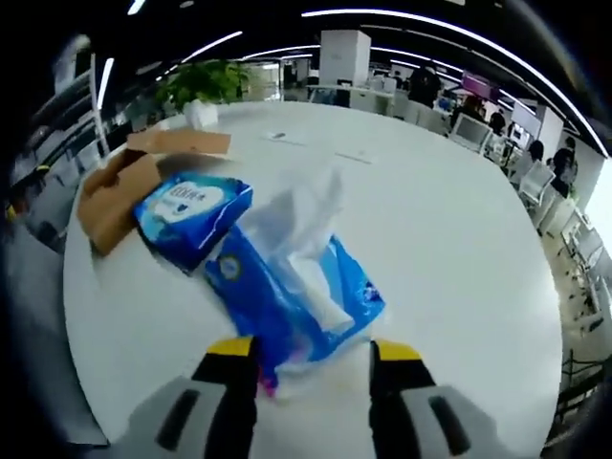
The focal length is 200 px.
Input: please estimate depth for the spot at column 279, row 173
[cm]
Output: 31.0 cm
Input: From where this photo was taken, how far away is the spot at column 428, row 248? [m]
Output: 0.210 m
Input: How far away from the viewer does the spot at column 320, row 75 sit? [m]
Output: 3.952 m
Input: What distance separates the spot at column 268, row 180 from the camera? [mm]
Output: 296 mm
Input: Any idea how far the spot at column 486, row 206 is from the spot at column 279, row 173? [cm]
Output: 40.6 cm
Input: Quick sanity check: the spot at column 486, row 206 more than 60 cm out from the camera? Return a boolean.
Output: false
